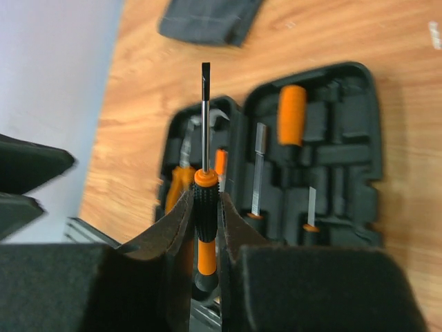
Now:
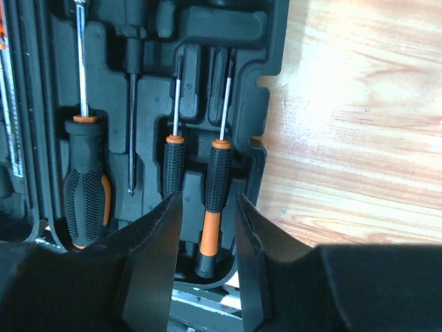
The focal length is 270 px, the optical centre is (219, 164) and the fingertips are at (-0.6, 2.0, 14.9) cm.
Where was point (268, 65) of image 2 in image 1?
[372, 173]
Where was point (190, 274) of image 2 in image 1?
out of view
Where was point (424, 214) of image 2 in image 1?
out of view
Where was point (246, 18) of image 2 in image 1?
[357, 147]
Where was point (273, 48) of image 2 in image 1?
[374, 162]
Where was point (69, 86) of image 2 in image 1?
[248, 196]
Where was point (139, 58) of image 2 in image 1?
[289, 178]
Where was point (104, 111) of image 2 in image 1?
[267, 210]
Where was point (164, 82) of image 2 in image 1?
[304, 191]
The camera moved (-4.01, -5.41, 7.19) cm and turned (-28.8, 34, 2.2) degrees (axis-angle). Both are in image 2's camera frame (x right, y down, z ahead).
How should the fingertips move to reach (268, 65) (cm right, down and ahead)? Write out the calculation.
Same point in image 1: (372, 173)
Lens distortion: small
Corrected for the turn = (372, 173) rotated by (28.8, -34, -2.2) degrees = (199, 29)
Disparity in x = 199 - 268 = -69 px
Pixels from centre = 199 - 219 = -20 px
Depth = (focal length · move right - pixels from centre · move ahead) / disparity = (270 · (-4.01) - (-20) · 7.19) / (-69) = (-1082.7 - (-143.8)) / (-69) = -938.9 / (-69) = 13.6 cm
Right of the camera = (x - centre x) · depth / focal length = (268 - 219) · 13.6 / 270 = 2.5 cm
Down from the camera = (y - centre y) · depth / focal length = (65 - 164) · 13.6 / 270 = -5.0 cm
From the fingertips = (right, down, depth) - fingertips = (2.5, -5.0, 13.6) - (-0.6, 2.0, 14.9) = (3.1, -7.0, -1.3) cm
Between the fingers? no
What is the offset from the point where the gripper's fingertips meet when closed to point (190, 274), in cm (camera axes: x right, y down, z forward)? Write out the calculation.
Same point in image 1: out of view, so can't triangulate
Depth by eye ≈ 19.0 cm
Right of the camera = (x - centre x) · depth / focal length = (190 - 219) · 19.0 / 270 = -2.0 cm
Down from the camera = (y - centre y) · depth / focal length = (274 - 164) · 19.0 / 270 = 7.7 cm
From the fingertips = (right, down, depth) - fingertips = (-2.0, 7.7, 19.0) - (-0.6, 2.0, 14.9) = (-1.4, 5.7, 4.1) cm
Between the fingers? no
